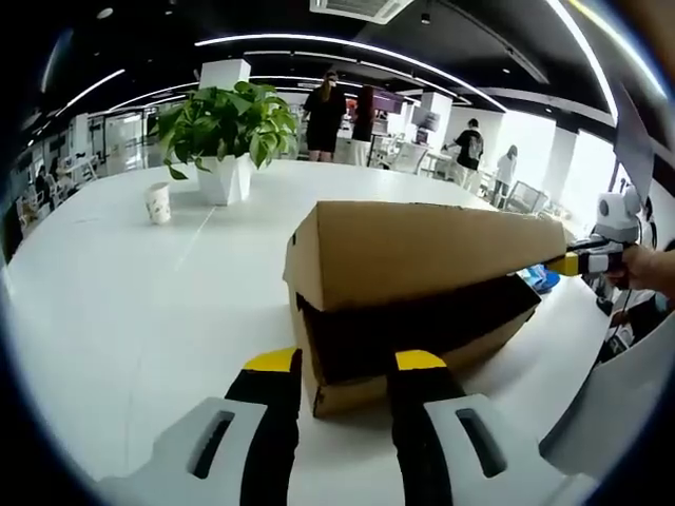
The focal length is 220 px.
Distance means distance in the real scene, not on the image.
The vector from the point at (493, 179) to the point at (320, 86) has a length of thirteen feet.
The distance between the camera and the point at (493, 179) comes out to thirteen feet.
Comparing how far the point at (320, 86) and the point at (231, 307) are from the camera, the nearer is the point at (231, 307).
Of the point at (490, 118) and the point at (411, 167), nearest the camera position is the point at (411, 167).
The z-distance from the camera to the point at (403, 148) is eight feet.
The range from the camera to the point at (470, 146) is nine feet.
